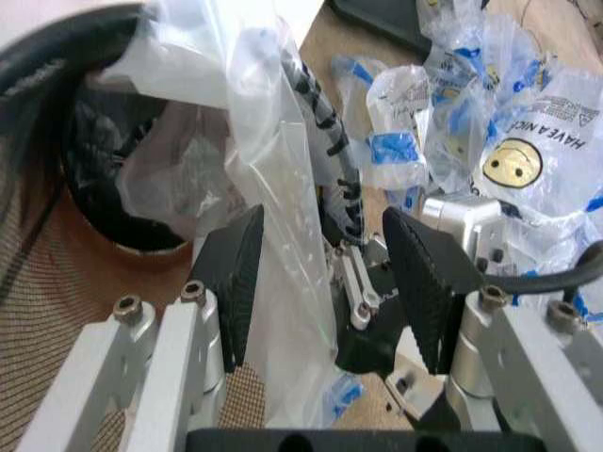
need distance point x=251, y=228 to the bag at x=282, y=217
I need it in inches. Reply in plain English.
=> The direct distance between point x=251, y=228 and the bag at x=282, y=217 works out to 1.9 in.
Which is closer to where the photo was taken from, point x=255, y=157 or point x=503, y=316? Reply in plain English.
=> Of the two, point x=255, y=157 and point x=503, y=316, the one nearest the camera is point x=503, y=316.
For my depth test, please say which of point x=545, y=225 and point x=309, y=329 is the farther object. Reply in plain English.
=> Measured from the camera, the farther of point x=545, y=225 and point x=309, y=329 is point x=545, y=225.
How far is the bag at x=282, y=217 from where the picture was taken? I need it in inches. Reply in plain English.
=> Looking through the camera, the bag at x=282, y=217 is about 6.6 in away.
Report the depth value at point x=251, y=228. I need it in inches. Reply in plain English.
=> The depth at point x=251, y=228 is 4.7 in.
What is the depth value of point x=269, y=57? I need it in inches. Reply in plain English.
=> Looking through the camera, point x=269, y=57 is about 5.9 in away.
